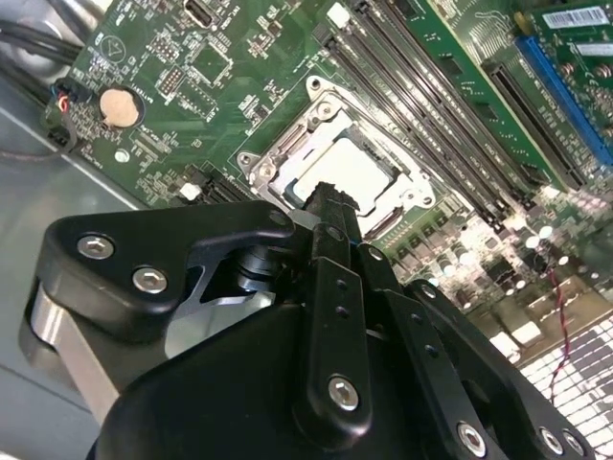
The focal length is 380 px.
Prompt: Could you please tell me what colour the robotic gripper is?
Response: The gripper is mostly black.

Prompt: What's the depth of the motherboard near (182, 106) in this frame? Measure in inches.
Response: ~7.9 in

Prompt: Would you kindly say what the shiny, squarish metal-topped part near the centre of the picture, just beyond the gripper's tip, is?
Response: It is a computer processor (CPU) sitting in its socket.

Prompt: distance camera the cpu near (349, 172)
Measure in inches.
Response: ~8.2 in

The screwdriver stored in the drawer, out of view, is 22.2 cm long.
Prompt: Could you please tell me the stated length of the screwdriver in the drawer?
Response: 22.2 cm

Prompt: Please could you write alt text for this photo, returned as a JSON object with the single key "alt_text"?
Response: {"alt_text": "A robotic gripper reaching over a circuit board towards a processor socket, with memory slots alongside."}

